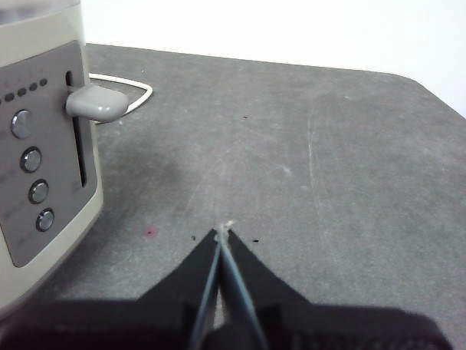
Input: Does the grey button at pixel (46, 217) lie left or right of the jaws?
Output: left
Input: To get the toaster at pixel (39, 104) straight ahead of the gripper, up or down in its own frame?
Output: up
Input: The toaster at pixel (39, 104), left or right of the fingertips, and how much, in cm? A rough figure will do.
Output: left by 10 centimeters
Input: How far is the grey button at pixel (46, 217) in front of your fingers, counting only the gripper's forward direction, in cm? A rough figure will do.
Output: about 6 centimeters
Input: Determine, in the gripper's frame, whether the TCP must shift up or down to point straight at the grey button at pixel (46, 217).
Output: down
